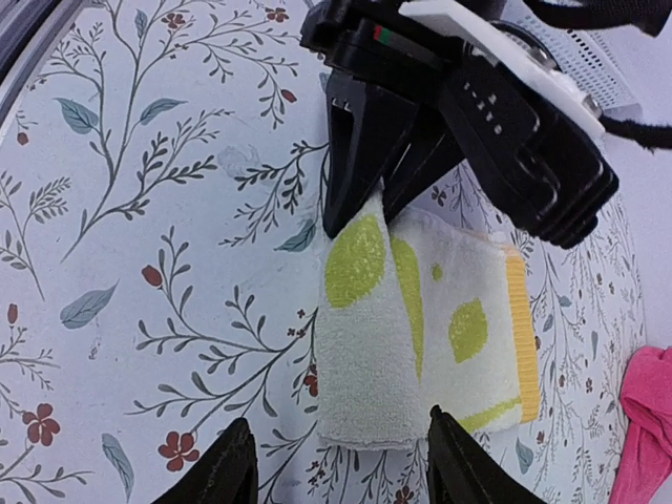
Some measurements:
Input: hmm, the towel at pixel column 425, row 320... left of my hand or right?
Output: Right.
Input: How far forward is the towel at pixel column 425, row 320, measured from the fingertips along where the gripper points?
Output: 3.4 inches.
